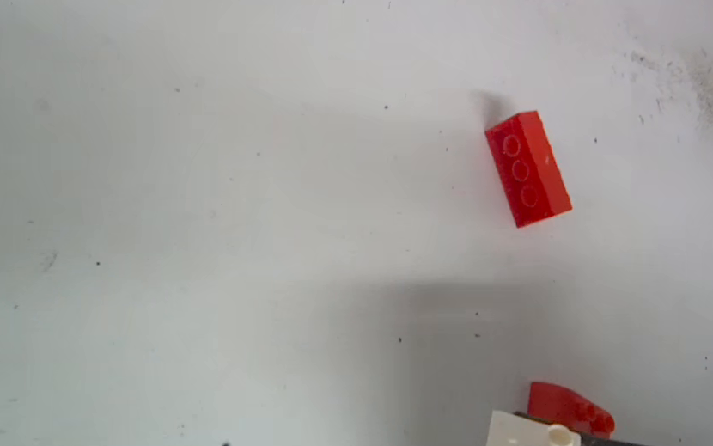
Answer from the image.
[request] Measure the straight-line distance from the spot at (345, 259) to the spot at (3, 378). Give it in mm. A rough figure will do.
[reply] approx 152 mm
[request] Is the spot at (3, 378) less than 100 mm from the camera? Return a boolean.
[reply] false
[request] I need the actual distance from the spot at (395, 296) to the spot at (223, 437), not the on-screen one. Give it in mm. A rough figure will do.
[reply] Roughly 108 mm in a straight line.
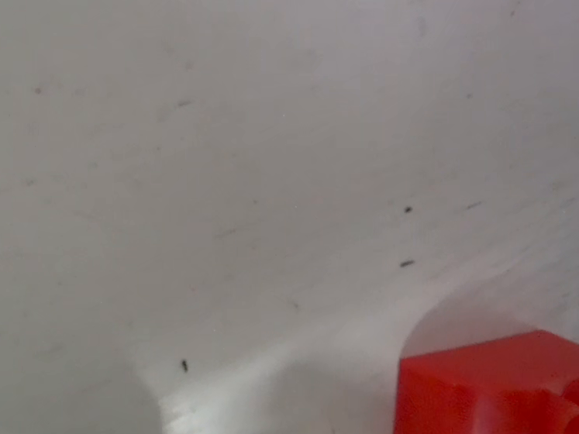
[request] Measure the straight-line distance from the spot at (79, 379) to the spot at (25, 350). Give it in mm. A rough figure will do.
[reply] approx 11 mm
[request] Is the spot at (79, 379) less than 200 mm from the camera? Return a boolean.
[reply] true
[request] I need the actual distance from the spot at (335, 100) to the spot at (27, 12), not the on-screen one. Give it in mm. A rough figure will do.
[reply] Roughly 57 mm in a straight line.
